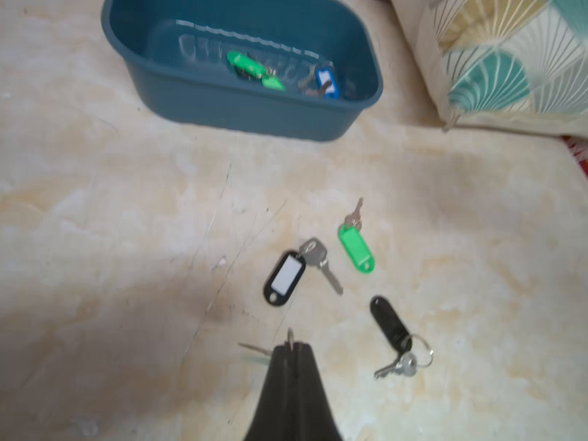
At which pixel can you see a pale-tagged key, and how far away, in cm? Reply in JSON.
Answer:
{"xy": [254, 350], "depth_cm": 18.6}

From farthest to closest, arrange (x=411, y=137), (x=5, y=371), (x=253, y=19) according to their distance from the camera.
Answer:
(x=411, y=137) > (x=253, y=19) > (x=5, y=371)

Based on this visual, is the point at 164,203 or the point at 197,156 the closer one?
the point at 164,203

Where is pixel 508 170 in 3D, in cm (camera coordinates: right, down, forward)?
(32.1, -7.0, 37.5)

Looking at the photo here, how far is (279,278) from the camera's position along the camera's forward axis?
21.0 cm

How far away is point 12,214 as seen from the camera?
0.172m

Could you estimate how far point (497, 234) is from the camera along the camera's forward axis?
1.034 feet

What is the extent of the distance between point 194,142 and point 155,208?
7.3 centimetres

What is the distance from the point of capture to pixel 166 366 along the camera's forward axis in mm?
166

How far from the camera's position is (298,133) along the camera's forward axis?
26.2cm

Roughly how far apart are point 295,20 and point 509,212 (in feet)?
1.193

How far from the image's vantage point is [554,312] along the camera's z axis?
0.961 feet

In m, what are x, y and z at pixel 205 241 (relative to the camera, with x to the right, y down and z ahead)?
(-0.074, 0.016, 0.205)

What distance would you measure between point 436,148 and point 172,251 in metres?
0.350

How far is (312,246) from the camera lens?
232mm

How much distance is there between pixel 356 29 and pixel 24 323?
38.3cm

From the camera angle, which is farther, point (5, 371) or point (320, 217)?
point (320, 217)

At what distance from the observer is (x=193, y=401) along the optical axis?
16.4 centimetres
